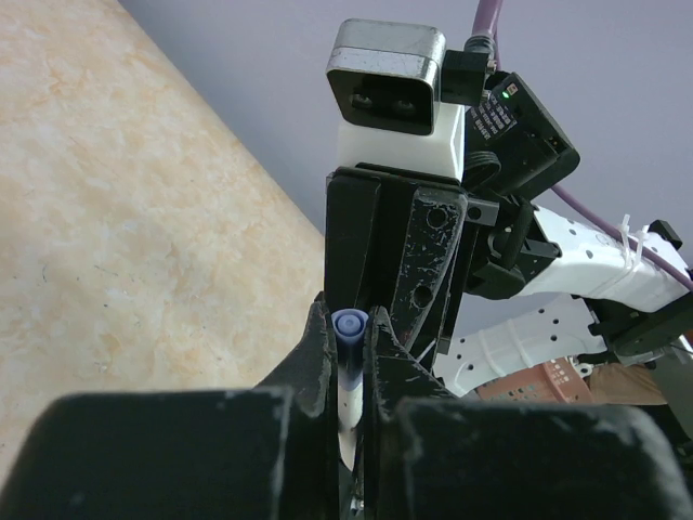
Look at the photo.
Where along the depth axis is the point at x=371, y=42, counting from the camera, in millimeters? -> 152
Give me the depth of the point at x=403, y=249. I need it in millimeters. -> 178
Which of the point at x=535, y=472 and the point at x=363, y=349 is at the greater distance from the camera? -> point at x=363, y=349
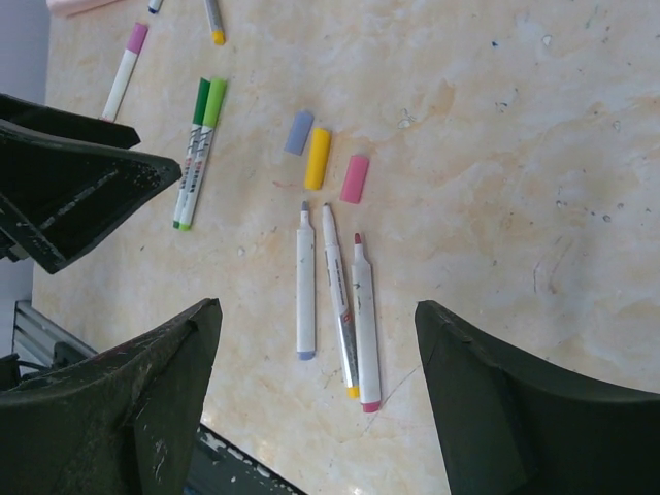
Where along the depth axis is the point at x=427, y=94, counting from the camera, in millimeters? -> 240
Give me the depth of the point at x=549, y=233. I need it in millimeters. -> 199
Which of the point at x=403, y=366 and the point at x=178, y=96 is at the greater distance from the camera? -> point at x=178, y=96
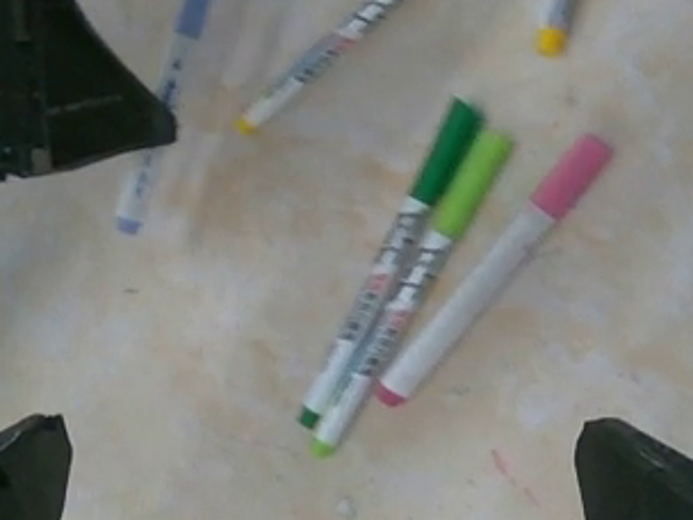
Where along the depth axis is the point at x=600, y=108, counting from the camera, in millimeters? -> 322
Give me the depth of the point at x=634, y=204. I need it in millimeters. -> 306
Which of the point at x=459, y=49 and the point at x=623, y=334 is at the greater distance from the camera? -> point at x=459, y=49
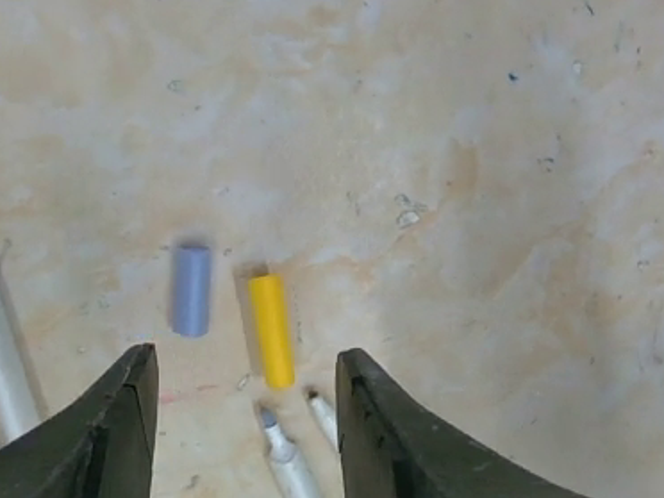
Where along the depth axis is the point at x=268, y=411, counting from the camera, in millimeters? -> 254
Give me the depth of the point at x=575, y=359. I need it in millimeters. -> 292
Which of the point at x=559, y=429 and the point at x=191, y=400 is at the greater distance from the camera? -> point at x=559, y=429
